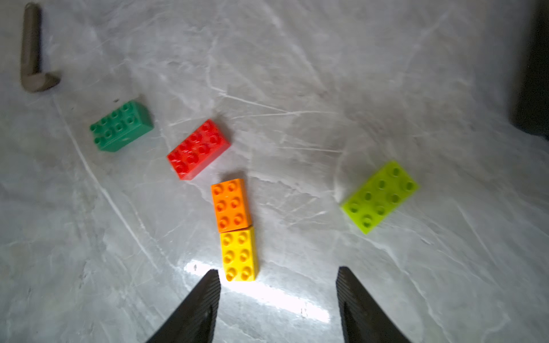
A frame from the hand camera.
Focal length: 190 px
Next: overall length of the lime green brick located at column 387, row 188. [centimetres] 6.3 centimetres
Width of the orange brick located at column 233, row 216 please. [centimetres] 3.5 centimetres
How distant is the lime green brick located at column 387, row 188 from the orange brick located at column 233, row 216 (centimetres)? 15.1 centimetres
